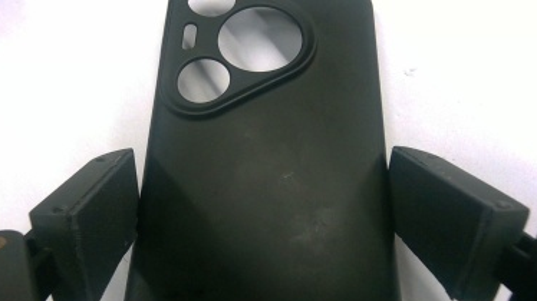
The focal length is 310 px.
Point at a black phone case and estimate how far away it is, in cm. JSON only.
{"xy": [263, 268], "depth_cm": 7.9}
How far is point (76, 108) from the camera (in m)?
0.119
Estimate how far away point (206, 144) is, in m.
0.092
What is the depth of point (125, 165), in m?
0.081
